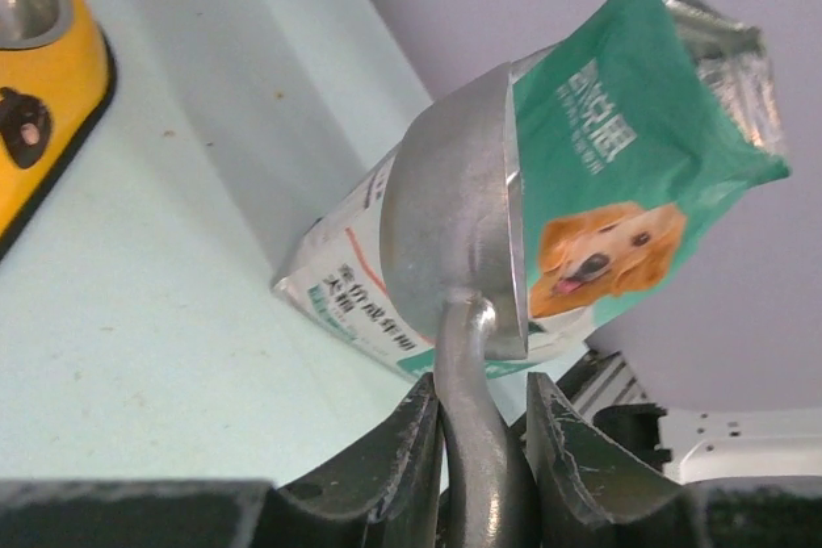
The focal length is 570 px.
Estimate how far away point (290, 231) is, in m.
0.53
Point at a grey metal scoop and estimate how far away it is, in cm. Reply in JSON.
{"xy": [451, 226], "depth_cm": 14.7}
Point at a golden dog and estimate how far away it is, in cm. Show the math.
Location: (608, 246)
Edge pixels: (539, 271), (683, 233)
Size in the image = sqrt((683 - 539)**2 + (271 - 233)**2) = 149 px
True size ~ 10.5 cm
Depth = focal length * true size / size in the image = 570 * 10.5 / 149 = 40.2 cm
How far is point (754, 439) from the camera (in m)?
0.50
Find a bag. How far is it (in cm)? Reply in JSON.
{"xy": [648, 124], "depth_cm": 30.1}
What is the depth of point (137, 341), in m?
0.39
